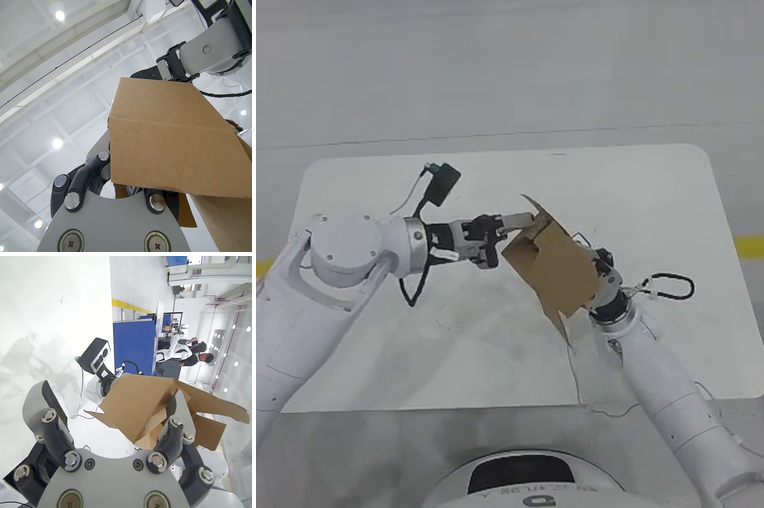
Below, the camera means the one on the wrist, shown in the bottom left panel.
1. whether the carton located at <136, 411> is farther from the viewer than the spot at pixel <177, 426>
Yes.
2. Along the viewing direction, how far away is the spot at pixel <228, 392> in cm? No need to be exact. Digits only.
611
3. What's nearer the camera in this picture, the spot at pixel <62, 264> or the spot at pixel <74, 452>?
spot at pixel <74, 452>
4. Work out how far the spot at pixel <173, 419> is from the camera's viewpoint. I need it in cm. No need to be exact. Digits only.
9
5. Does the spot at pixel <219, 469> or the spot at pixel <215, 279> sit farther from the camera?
spot at pixel <215, 279>
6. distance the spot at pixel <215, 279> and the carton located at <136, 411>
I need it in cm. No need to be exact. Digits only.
733
